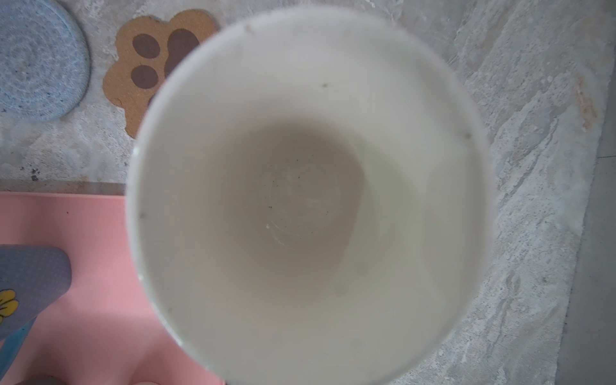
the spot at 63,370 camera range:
233 millimeters
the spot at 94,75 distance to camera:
210 millimeters
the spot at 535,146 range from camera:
235 millimeters
